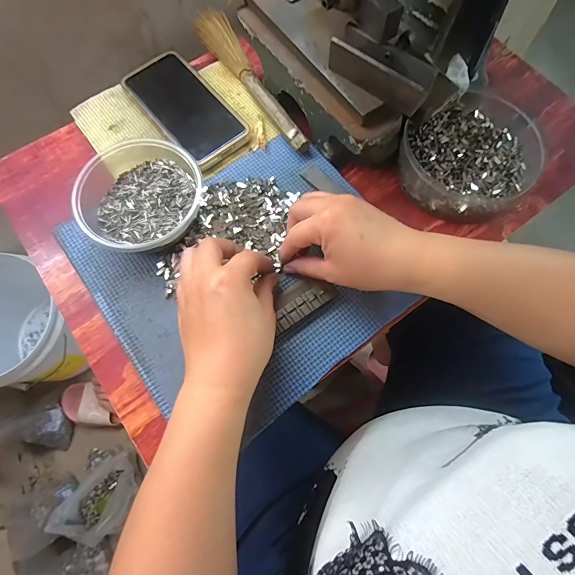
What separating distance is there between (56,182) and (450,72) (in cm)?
44.2

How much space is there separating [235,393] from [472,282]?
19.3 cm

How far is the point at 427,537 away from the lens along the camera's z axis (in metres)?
0.20

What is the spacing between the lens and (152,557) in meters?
0.23

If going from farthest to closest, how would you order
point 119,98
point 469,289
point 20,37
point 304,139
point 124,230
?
point 20,37, point 119,98, point 304,139, point 124,230, point 469,289

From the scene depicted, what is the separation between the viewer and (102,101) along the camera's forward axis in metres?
0.43

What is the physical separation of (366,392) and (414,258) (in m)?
0.80

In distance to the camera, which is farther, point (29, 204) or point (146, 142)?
point (29, 204)

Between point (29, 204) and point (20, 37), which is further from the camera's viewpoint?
point (20, 37)

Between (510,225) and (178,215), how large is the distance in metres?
0.34

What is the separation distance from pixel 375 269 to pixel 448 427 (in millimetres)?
203

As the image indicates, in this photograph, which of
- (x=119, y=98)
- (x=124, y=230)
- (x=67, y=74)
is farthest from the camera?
(x=67, y=74)

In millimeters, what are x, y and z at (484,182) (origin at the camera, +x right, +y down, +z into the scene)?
(203, -108, 375)

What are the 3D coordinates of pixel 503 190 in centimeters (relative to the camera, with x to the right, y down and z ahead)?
(22.1, -9.9, 37.2)

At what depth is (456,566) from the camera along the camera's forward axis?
17.8 centimetres

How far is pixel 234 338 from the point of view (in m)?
0.26

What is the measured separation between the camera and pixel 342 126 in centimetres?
33.5

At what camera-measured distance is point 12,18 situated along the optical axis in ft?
1.59

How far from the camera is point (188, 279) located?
28.9cm

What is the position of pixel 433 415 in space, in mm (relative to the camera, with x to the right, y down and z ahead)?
(159, 138, 396)

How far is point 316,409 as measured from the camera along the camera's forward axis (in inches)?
40.11

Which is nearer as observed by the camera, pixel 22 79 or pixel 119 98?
pixel 119 98

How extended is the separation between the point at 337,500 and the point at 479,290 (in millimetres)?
207
